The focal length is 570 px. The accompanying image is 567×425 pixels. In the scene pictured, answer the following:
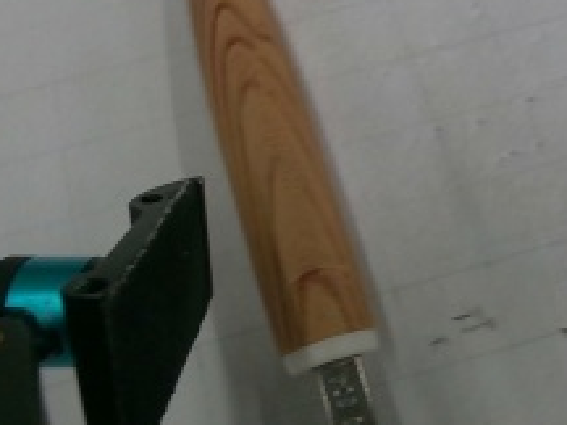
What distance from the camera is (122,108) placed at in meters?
0.16

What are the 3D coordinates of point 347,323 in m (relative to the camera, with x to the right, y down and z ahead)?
(0.013, 0.022, 0.112)

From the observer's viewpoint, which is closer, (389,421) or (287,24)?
(389,421)

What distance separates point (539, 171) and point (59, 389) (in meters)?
0.12

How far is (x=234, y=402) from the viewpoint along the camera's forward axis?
13.2 centimetres

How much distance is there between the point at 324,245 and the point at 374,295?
25 millimetres

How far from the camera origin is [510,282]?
0.430ft

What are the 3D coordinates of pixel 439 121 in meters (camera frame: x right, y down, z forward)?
(0.041, -0.023, 0.144)

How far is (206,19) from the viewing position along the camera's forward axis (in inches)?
5.60

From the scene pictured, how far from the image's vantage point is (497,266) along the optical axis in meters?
0.13

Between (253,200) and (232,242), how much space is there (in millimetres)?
23

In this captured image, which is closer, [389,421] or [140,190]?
[389,421]

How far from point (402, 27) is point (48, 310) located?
0.387 ft

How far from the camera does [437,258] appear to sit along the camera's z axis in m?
0.14

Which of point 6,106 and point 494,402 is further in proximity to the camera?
point 6,106

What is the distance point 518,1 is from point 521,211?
0.201ft

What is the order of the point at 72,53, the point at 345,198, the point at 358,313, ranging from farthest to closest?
the point at 72,53 → the point at 345,198 → the point at 358,313

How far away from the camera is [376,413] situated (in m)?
0.13

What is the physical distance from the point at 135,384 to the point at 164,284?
15mm

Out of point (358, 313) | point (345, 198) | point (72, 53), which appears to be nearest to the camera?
point (358, 313)

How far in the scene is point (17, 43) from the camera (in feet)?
0.55

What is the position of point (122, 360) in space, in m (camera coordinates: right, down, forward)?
(-0.019, 0.018, 0.071)

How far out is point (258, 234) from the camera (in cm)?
12.0
